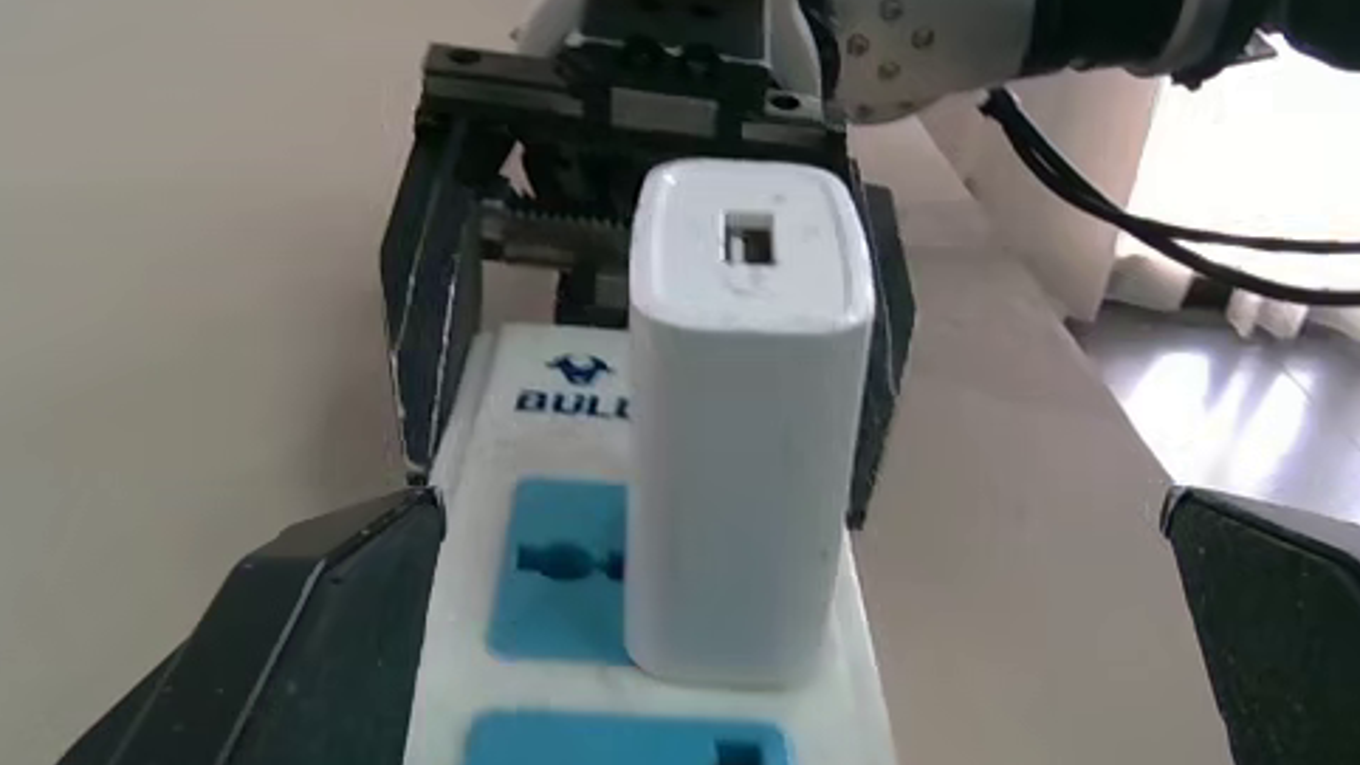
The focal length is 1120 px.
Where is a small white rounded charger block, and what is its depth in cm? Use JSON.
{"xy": [749, 263], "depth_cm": 12.2}
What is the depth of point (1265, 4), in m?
0.269
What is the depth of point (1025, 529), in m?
0.214
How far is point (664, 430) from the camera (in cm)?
11.9
